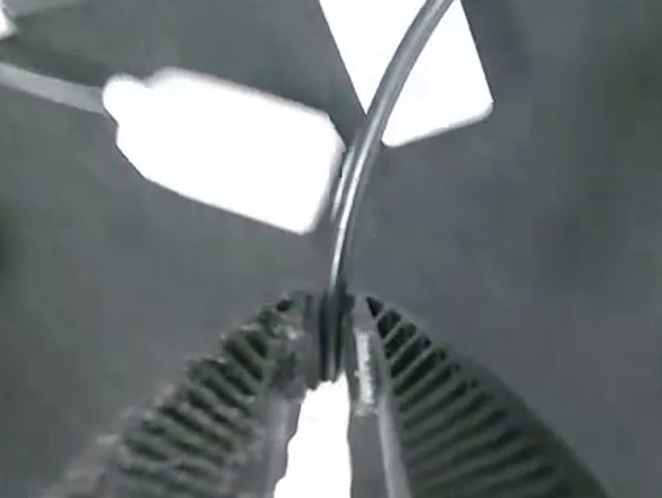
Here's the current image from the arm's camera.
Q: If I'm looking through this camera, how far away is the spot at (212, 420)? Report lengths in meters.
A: 0.098 m
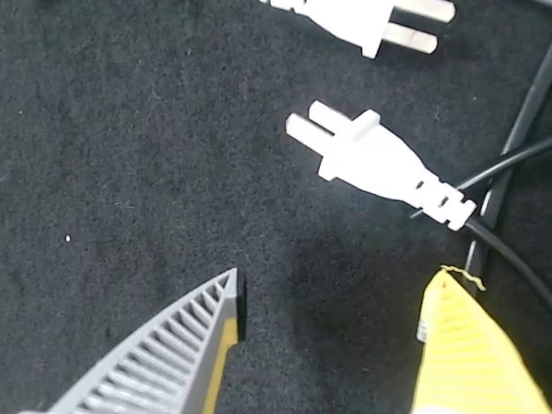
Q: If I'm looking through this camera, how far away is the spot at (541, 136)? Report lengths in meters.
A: 0.126 m
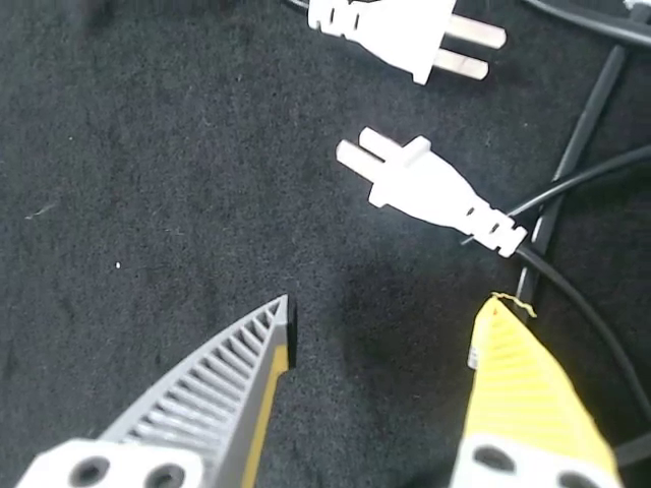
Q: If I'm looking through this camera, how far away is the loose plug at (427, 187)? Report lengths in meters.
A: 0.120 m
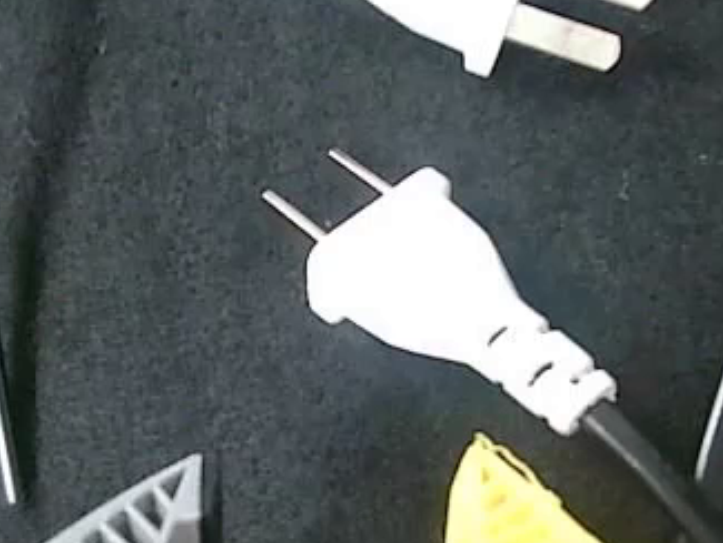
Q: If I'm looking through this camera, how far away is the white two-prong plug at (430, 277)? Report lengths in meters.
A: 0.129 m
